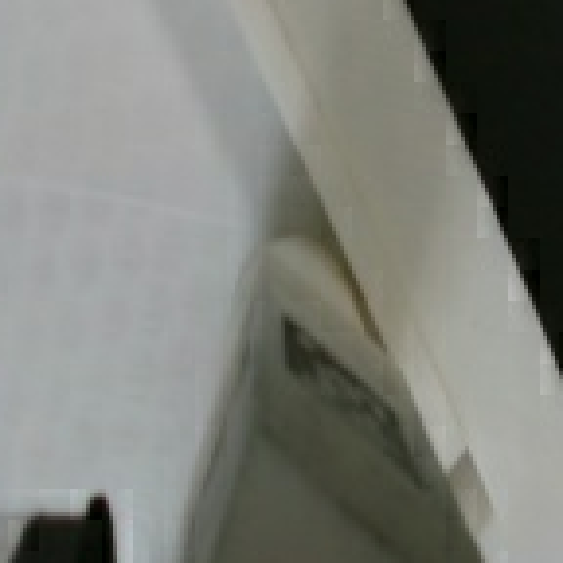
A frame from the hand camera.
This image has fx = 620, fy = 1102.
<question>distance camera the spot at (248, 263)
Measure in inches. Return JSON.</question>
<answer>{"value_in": 5.7}</answer>
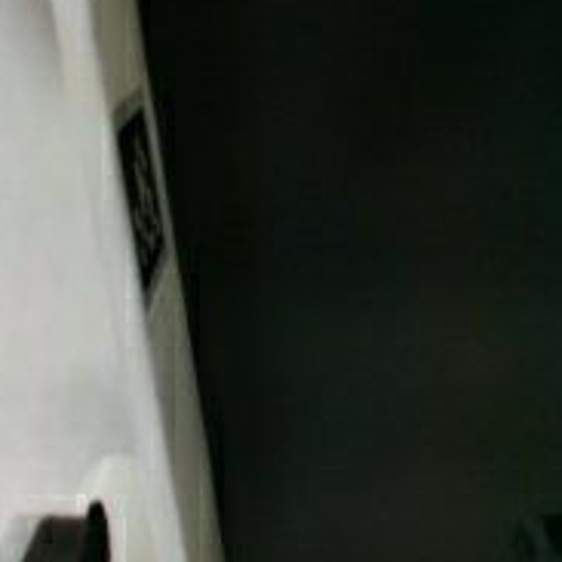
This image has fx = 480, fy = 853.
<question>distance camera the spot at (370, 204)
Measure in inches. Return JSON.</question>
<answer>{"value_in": 5.0}</answer>
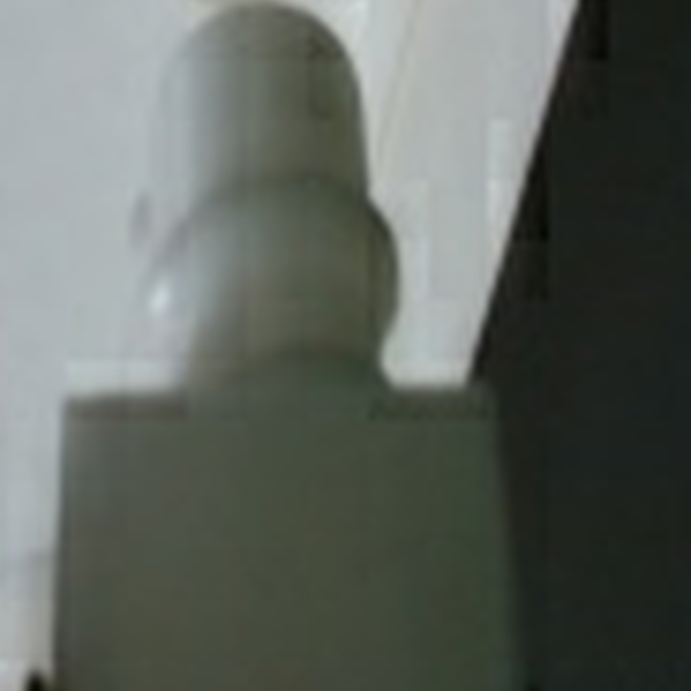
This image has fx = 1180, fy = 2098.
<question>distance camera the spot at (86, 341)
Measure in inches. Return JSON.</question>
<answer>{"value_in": 7.9}</answer>
